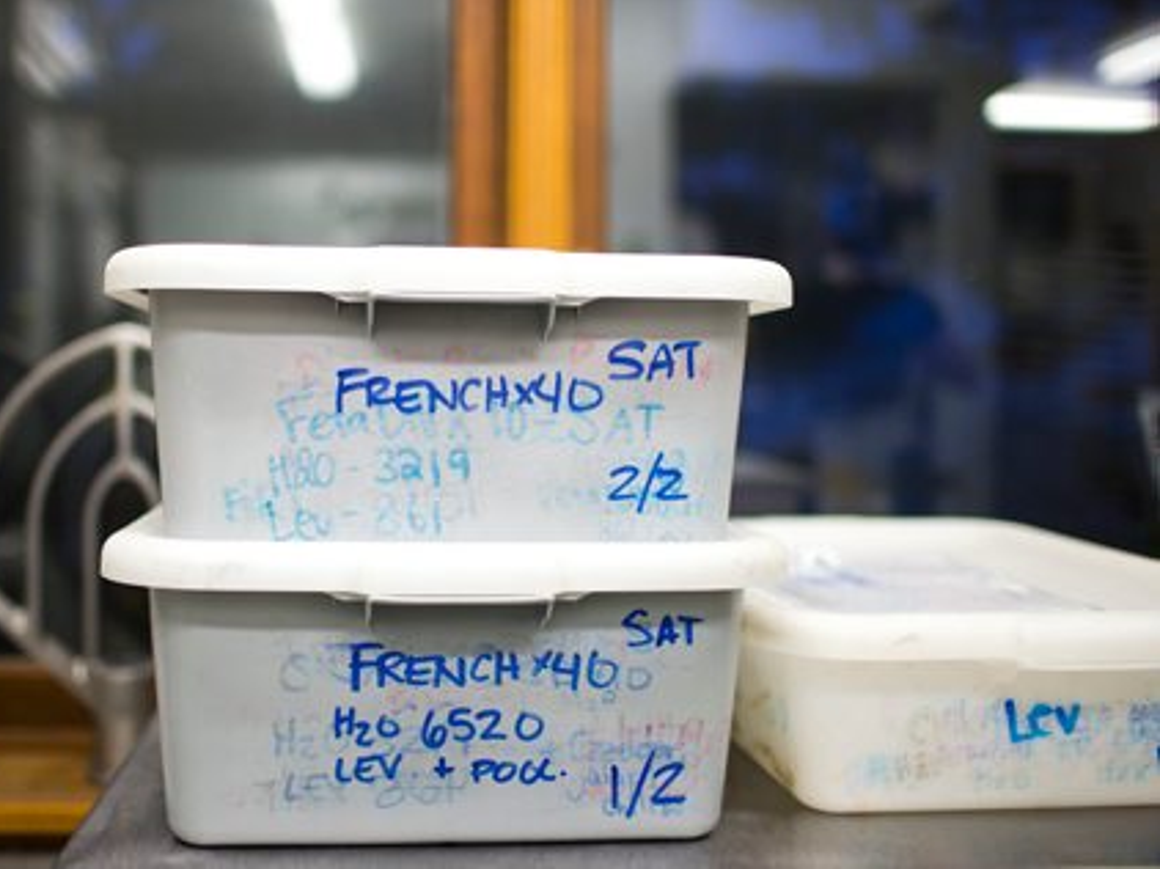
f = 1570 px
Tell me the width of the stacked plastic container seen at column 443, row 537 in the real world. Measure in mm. 370 millimetres
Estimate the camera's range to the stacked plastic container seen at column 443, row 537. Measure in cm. 87.0 centimetres
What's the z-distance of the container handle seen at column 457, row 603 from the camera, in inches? 33.7 inches
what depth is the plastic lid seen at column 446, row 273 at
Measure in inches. 33.5 inches
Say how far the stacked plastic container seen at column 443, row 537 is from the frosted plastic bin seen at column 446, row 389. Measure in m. 0.082 metres
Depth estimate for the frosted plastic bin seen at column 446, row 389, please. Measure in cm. 86.4 centimetres
